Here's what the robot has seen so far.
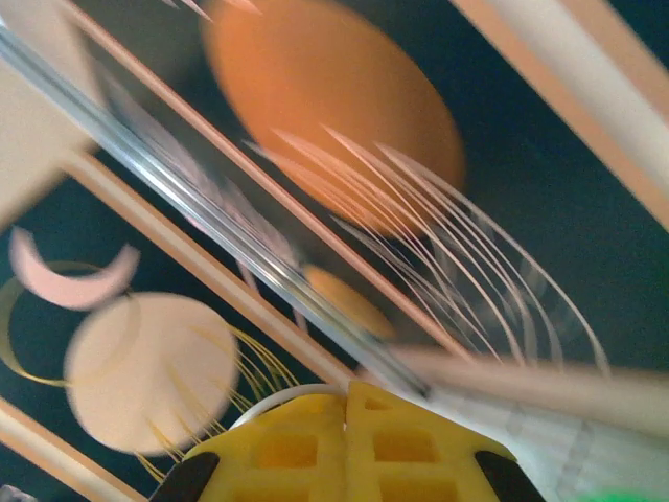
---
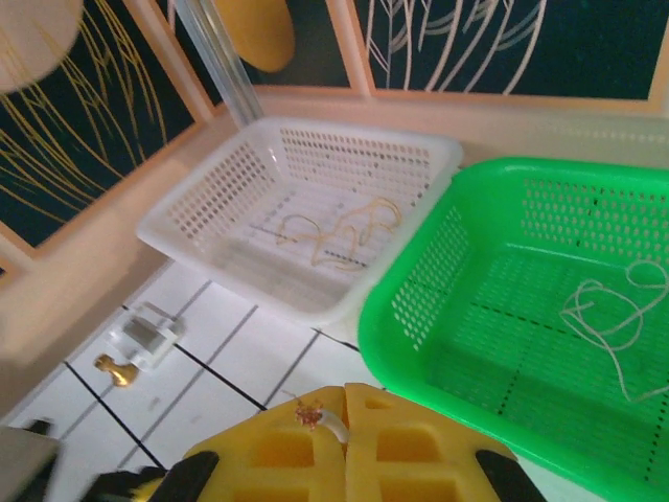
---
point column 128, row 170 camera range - 63.0 centimeters.
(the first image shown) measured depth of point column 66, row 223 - 65.4 centimeters.
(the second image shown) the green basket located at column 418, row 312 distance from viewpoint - 38.1 centimeters.
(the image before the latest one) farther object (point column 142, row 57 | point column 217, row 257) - Point column 217, row 257.
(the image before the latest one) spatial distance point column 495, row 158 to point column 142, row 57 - 37.6 centimeters.
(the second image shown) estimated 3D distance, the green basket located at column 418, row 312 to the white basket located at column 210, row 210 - 35.8 centimeters.
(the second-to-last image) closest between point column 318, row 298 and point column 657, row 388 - Point column 657, row 388.
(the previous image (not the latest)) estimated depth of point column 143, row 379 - 65.8 centimeters.
